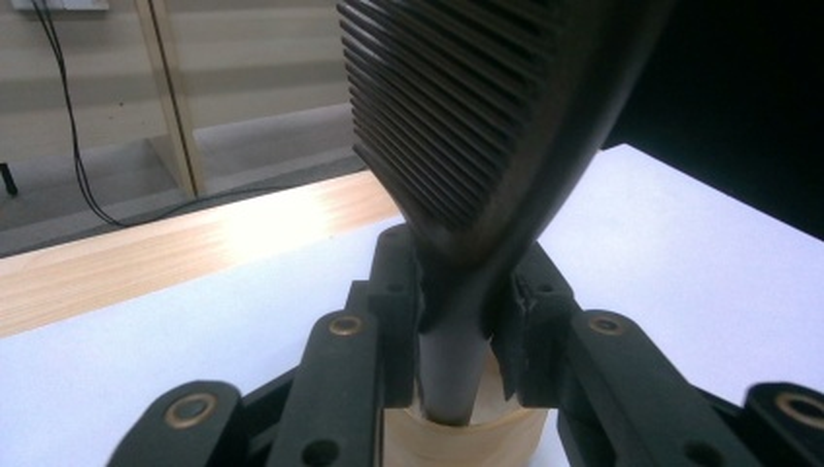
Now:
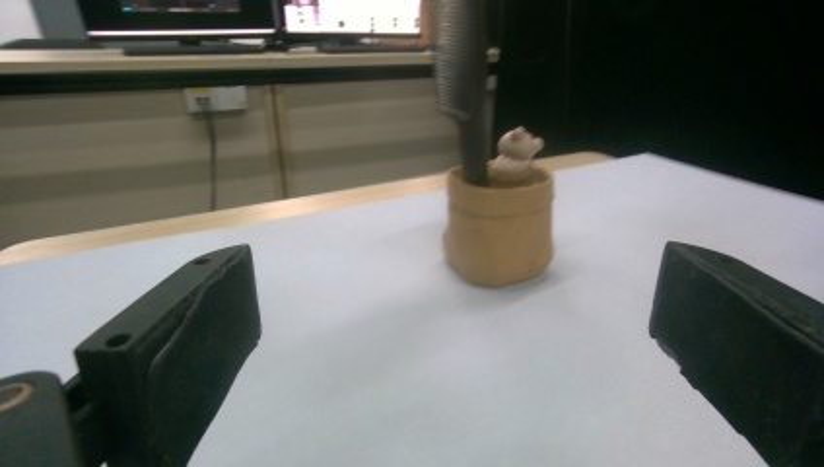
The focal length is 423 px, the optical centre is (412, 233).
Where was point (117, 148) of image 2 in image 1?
out of view
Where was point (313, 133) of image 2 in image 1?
[211, 47]
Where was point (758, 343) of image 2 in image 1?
on the gripper
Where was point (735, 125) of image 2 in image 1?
[700, 84]
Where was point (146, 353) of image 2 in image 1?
on the gripper
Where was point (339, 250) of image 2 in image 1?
hidden
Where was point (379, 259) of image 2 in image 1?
hidden
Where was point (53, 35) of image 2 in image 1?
out of view
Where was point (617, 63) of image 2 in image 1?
out of view
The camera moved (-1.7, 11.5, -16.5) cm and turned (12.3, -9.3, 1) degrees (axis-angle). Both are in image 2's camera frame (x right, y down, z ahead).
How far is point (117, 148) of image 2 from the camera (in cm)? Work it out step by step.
Match in image 1: out of view, so can't triangulate
Estimated depth ≈ 120.4 cm
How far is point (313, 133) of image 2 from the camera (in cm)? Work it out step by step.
Match in image 1: (211, 47)
Lens distortion: small
Without the rotation = (211, 47) rotated by (-12.3, 9.3, -1) degrees = (298, 157)
Disparity in y = 157 − 133 = 24 px
Pixels from centre = 157 − 233 = -76 px
Depth = (focal length × move down − pixels from centre × move ahead) ÷ disparity = (423 × 11.5 − (-76) × (-16.5)) ÷ 24 = (4864.5 − 1254) ÷ 24 = 3610.5 ÷ 24 = 150.4 cm
